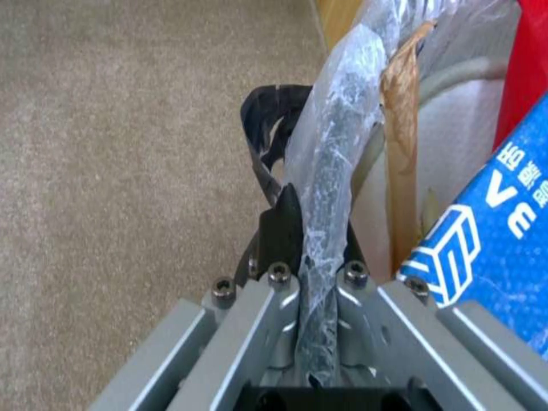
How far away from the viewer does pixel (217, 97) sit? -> 53.1 cm
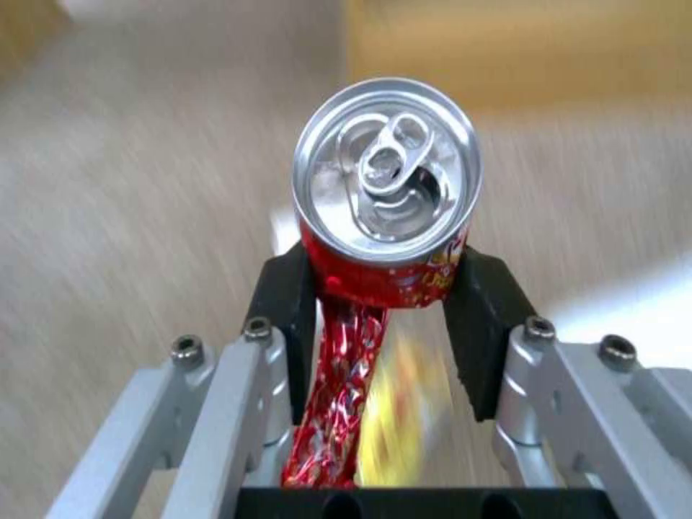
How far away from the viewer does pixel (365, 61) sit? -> 47.0 cm
